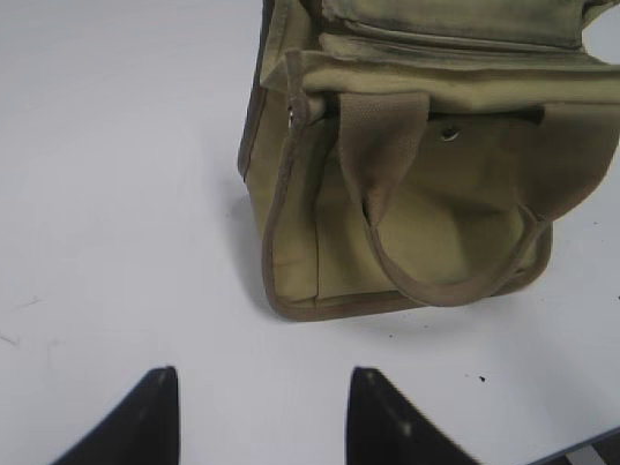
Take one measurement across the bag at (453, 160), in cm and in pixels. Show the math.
Physical span ≈ 23.8 cm
Edges: (238, 160), (611, 160)
Span in the image = 611 − 238 = 373 px
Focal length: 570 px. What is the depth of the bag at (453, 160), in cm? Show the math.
Depth = focal length × physical span / span in the image = 570 × 23.8 / 373 = 36.4 cm
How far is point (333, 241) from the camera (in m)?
0.392
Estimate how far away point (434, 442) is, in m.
0.088
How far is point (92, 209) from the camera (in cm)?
49.9
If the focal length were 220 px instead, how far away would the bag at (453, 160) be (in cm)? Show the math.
Depth = focal length × physical span / span in the image = 220 × 23.8 / 373 = 14.0 cm
